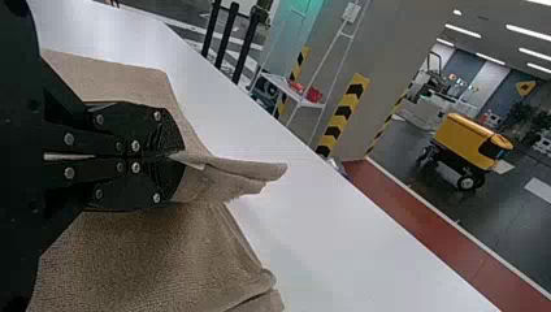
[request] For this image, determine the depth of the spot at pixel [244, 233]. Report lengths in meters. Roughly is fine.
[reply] 0.27m
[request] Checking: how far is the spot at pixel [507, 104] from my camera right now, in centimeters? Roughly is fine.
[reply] 809cm
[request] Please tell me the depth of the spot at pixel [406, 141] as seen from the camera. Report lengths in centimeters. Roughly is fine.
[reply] 446cm
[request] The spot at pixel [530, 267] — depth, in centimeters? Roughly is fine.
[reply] 233cm
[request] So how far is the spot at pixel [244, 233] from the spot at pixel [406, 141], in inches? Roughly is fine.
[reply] 184in
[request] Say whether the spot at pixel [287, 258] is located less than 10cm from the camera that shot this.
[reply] no
